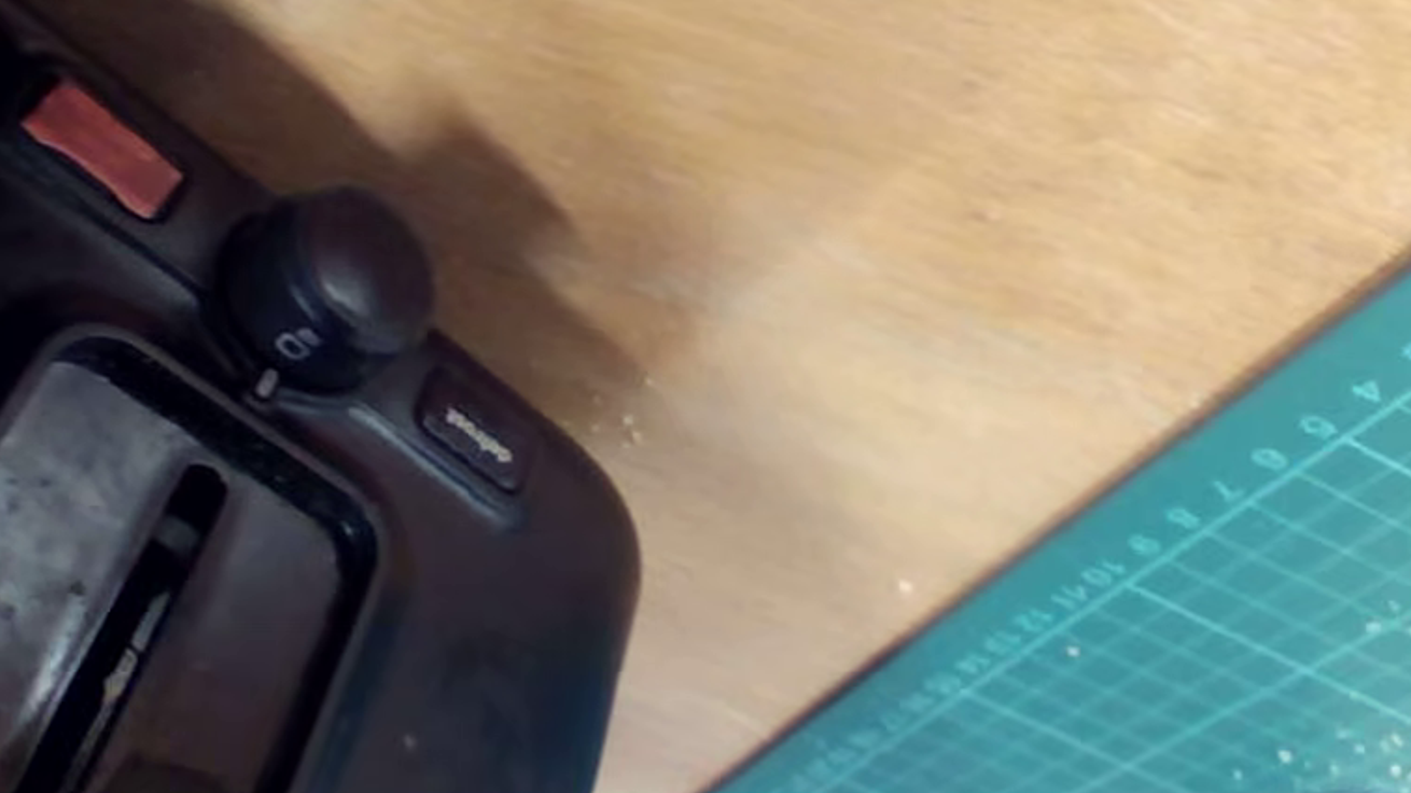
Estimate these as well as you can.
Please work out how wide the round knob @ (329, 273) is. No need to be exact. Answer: I'd estimate 4cm.
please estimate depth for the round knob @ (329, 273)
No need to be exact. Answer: Estimated at 27cm.
